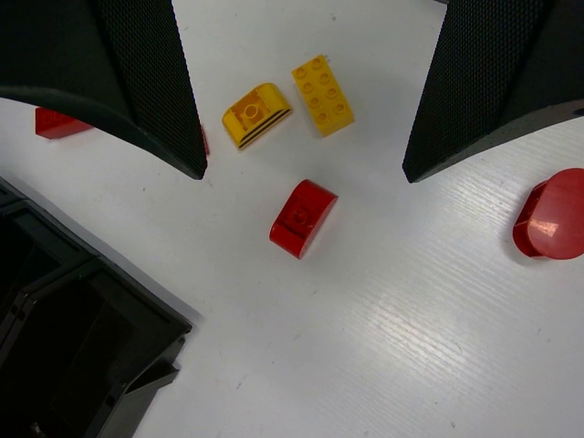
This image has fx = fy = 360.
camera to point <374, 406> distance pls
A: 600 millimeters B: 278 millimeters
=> B
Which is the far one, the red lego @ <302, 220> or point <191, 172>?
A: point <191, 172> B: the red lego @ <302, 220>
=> B
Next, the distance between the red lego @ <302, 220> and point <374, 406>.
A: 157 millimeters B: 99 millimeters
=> A
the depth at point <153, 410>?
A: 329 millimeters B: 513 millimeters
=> A
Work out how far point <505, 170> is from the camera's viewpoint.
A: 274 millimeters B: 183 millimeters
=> A
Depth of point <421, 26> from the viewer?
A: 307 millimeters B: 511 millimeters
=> A
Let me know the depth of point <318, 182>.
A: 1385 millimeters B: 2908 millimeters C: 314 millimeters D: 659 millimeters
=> C
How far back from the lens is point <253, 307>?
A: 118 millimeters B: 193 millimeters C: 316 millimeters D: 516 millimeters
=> C
